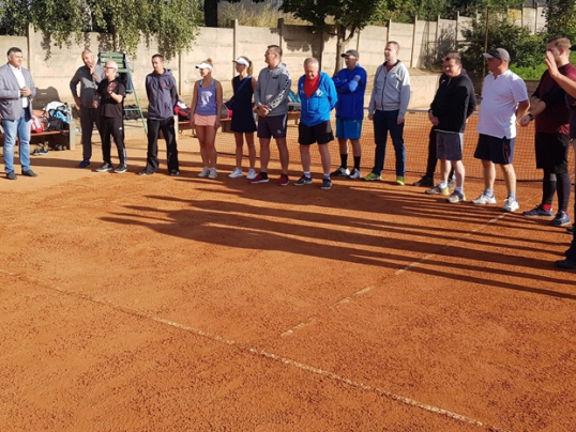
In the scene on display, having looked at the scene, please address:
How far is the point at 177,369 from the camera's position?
13.9 feet

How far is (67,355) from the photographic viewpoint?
440cm

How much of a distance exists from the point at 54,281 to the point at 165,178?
526 cm

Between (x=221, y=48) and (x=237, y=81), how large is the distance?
1187 cm

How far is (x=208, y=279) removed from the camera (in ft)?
19.4

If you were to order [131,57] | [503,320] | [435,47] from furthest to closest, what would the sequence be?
1. [435,47]
2. [131,57]
3. [503,320]

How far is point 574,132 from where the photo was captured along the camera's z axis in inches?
265

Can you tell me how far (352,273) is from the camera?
20.1ft

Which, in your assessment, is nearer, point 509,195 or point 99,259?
point 99,259

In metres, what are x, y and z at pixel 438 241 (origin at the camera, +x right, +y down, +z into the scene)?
(1.64, 0.27, 7.26)

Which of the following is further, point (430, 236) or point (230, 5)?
point (230, 5)

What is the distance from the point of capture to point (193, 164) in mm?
12362

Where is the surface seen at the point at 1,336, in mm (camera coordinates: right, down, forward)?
(-2029, 851, 4683)

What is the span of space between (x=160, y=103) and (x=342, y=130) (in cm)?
306

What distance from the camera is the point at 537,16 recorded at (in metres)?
34.7

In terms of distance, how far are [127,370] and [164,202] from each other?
16.6 feet

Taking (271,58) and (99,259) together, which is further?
(271,58)

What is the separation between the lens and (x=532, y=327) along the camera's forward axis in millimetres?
4955

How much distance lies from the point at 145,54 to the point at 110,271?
14325 millimetres

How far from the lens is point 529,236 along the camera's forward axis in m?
7.41

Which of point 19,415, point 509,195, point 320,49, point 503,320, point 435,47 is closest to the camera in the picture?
point 19,415

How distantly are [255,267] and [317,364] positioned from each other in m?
2.06

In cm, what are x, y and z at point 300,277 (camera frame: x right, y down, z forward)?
(11, 55, 600)
